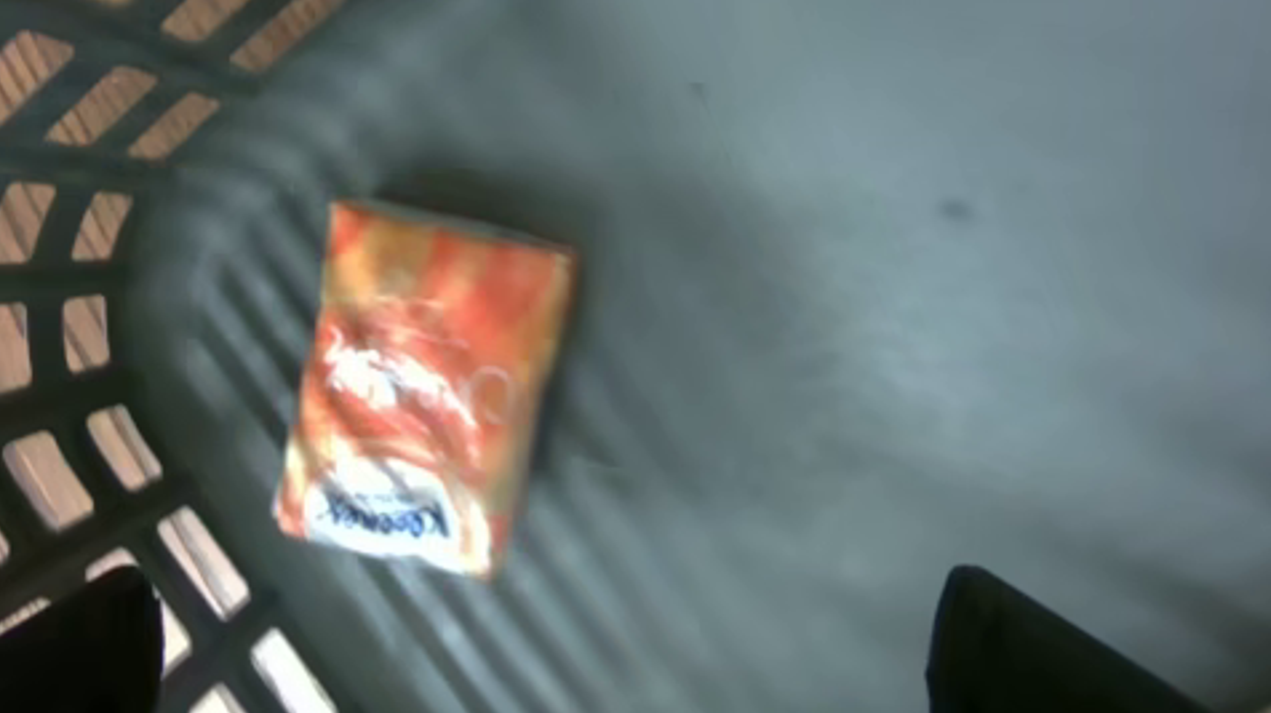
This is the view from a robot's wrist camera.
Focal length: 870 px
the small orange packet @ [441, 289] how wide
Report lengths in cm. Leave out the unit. 4.8
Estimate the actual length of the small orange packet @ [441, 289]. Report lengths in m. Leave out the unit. 0.071
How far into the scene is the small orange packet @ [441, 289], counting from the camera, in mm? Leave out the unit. 172
